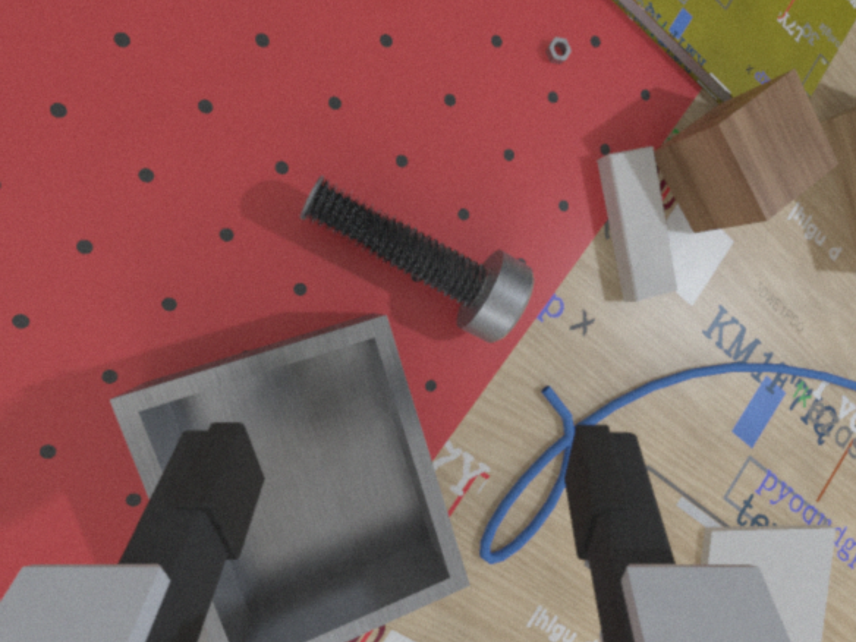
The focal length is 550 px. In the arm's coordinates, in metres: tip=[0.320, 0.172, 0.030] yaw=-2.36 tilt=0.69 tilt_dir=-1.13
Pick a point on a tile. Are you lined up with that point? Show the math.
Tile: at (786, 573)
Where the gripper would land if lowered straight down: (361, 377)
Gap right in the picture ≈ 0.239 m
Gap up in the picture ≈ -0.121 m
Picture right, in the arm's axes = (cos(yaw), sin(yaw)) = (cos(-2.36), sin(-2.36)) = (-0.710, -0.704)
Picture up, in the arm's axes = (-sin(yaw), cos(yaw)) = (0.704, -0.710)
Move = gap right × picture right + gap up × picture up = 0.239 × (-0.710, -0.704) + (-0.121) × (0.704, -0.710) = (-0.255, -0.082) m
Target = tip + move = (0.320, 0.172) + (-0.255, -0.082) = (0.065, 0.090) m
Distance to move = √((-0.255)² + (-0.082)²) = 0.268 m
Lined up (within 0.02 m)? 0.268 ≥ 0.02, so no
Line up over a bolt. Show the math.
Bolt: at (431, 263)
Where the gripper would land if lowered straight down: (361, 377)
Gap right in the picture ≈ 0.027 m
Gap up in the picture ≈ 0.050 m
Picture right, in the arm's axes = (cos(yaw), sin(yaw)) = (cos(-2.36), sin(-2.36)) = (-0.710, -0.704)
Picture up, in the arm's axes = (-sin(yaw), cos(yaw)) = (0.704, -0.710)
Move = gap right × picture right + gap up × picture up = 0.027 × (-0.710, -0.704) + 0.050 × (0.704, -0.710) = (0.016, -0.055) m
Target = tip + move = (0.320, 0.172) + (0.016, -0.055) = (0.336, 0.117) m
Distance to move = √(0.016² + (-0.055)²) = 0.057 m
Lined up before moving (within 0.02 m)? 0.057 ≥ 0.02, so no
